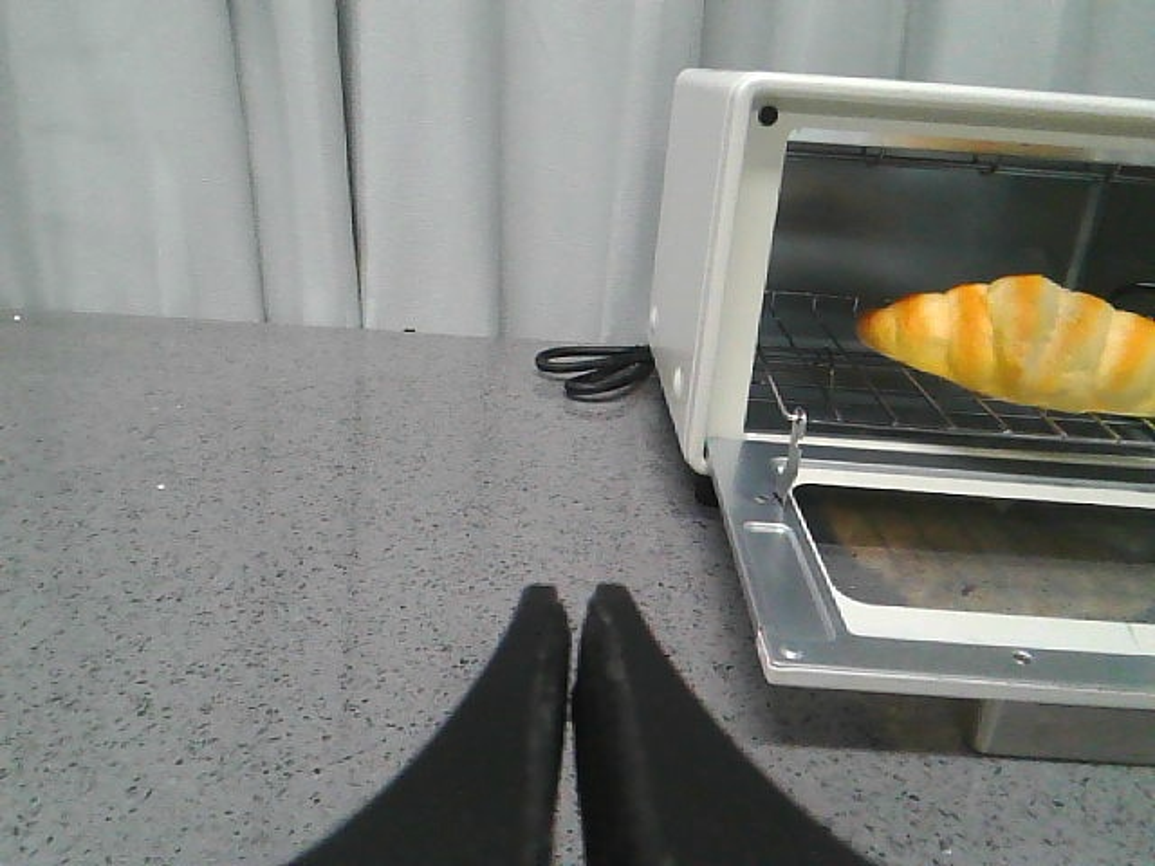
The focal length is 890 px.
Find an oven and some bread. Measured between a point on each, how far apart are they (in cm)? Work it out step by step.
Oven: pixel (944, 540), depth: about 42.8 cm
Bread: pixel (1029, 341), depth: about 36.7 cm
Difference in the image plane: about 9.2 cm
Depth difference = 42.8 - 36.7 = 6.1 cm
Distance = sqrt(difference in the image plane^2 + depth difference^2) = sqrt(9.2^2 + 6.1^2) = 11.0 cm
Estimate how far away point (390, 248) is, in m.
0.663
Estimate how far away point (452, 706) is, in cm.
30.1
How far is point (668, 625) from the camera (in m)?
0.351
